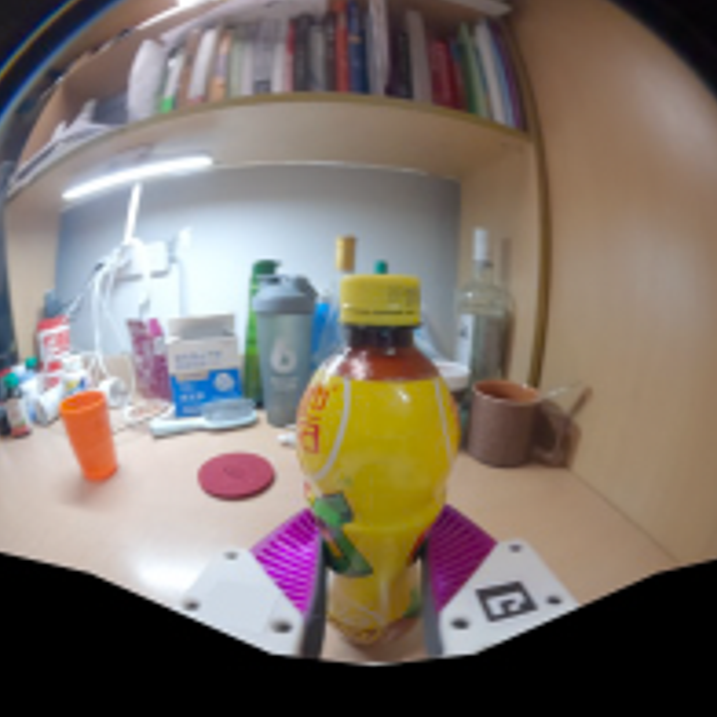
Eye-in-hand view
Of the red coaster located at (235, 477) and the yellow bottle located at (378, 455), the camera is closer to the yellow bottle.
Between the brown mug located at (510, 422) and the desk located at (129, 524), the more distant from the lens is the brown mug.
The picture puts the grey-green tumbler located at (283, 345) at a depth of 43 cm.
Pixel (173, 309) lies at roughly 67 cm from the camera.
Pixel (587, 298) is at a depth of 32 cm.
